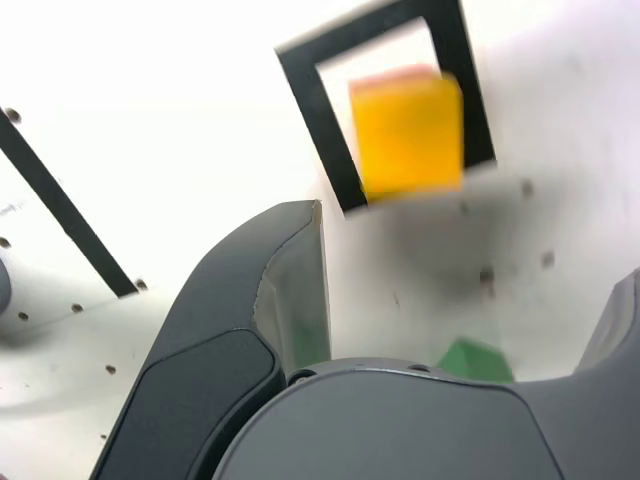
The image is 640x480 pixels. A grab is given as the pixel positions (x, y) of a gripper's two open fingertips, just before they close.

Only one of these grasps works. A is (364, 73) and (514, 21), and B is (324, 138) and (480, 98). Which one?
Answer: B

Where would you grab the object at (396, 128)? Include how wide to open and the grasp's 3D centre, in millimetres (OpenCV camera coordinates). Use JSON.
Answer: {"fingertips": [[336, 142], [469, 117]], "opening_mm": 70, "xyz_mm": [45, -59, 207]}

